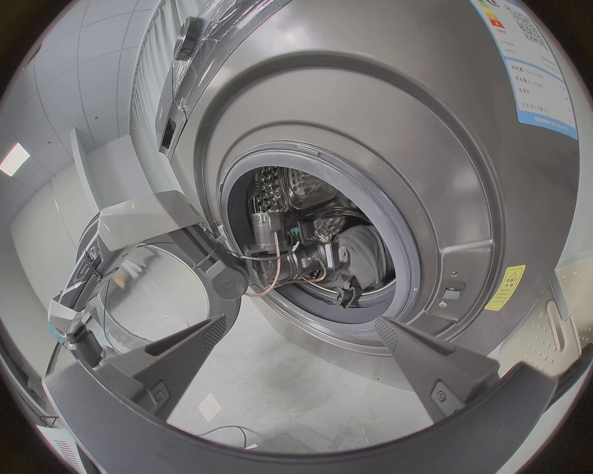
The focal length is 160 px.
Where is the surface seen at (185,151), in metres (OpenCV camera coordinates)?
(-0.194, -0.148, 0.225)

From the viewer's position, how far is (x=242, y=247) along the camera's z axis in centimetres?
33.1

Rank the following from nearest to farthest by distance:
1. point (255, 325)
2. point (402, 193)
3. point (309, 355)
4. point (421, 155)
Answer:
point (421, 155)
point (402, 193)
point (309, 355)
point (255, 325)

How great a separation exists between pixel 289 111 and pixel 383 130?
76mm

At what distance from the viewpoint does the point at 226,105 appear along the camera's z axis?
13.5 cm

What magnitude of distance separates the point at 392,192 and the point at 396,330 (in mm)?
91

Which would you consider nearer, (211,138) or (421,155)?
(421,155)

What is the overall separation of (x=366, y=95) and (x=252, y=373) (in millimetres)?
786

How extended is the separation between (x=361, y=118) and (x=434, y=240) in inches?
4.15

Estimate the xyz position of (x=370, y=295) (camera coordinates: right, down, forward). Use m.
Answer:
(0.140, 0.112, 0.281)

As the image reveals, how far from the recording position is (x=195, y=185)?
10.68 inches

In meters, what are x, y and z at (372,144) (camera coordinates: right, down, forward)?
(0.051, -0.063, 0.095)

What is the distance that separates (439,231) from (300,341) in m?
0.544

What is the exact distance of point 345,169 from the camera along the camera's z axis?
0.114 metres

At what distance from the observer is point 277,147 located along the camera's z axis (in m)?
0.135

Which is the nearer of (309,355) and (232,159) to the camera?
(232,159)

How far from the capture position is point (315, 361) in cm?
48.8

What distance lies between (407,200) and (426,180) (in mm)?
20

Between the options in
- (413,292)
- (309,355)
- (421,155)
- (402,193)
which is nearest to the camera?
(421,155)

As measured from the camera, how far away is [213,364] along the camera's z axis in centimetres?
56.0

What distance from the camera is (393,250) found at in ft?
0.411

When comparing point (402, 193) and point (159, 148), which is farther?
point (159, 148)

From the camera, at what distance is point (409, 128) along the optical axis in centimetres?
7.4
